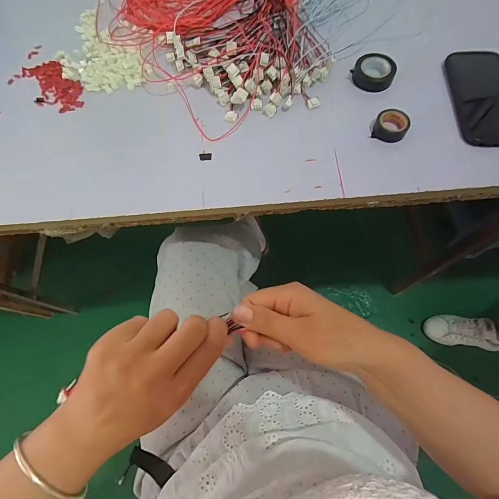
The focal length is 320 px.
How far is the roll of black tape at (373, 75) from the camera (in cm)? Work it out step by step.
Endpoints: (349, 71), (396, 71)
Physical span ≈ 7.2 cm
Span in pixels = 396 - 349 = 47 px
Distance = focal length · physical span / span in pixels = 320 · 7.2 / 47 = 49.0 cm
